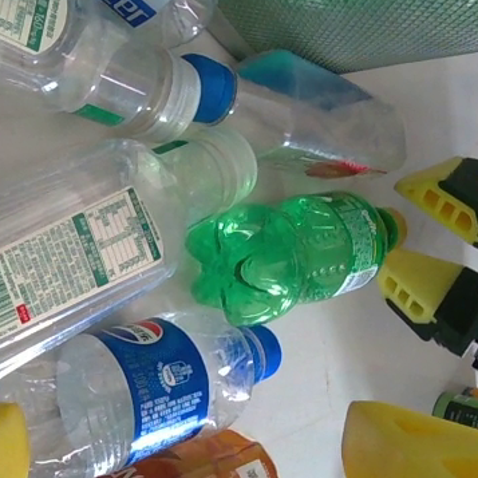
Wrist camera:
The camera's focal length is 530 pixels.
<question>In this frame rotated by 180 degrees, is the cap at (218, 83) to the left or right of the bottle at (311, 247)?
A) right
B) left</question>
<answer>A)</answer>
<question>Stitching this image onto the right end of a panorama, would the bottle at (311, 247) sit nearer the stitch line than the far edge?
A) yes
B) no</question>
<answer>B)</answer>
